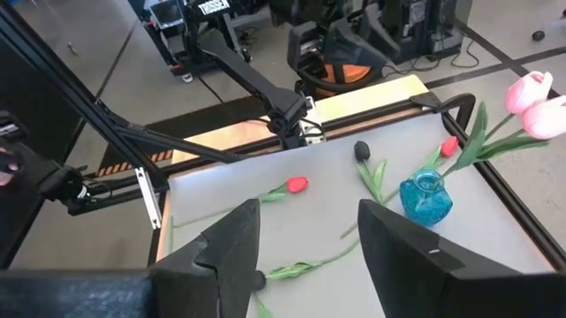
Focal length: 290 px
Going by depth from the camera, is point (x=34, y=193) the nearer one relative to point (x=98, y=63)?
Yes
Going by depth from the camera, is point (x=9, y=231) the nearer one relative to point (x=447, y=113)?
No
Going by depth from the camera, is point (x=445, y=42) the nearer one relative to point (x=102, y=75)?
Yes
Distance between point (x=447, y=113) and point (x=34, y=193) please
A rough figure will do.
Roughly 102 centimeters
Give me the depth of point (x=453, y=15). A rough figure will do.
Roughly 197 centimeters
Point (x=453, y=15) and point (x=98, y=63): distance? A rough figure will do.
Roughly 369 centimeters
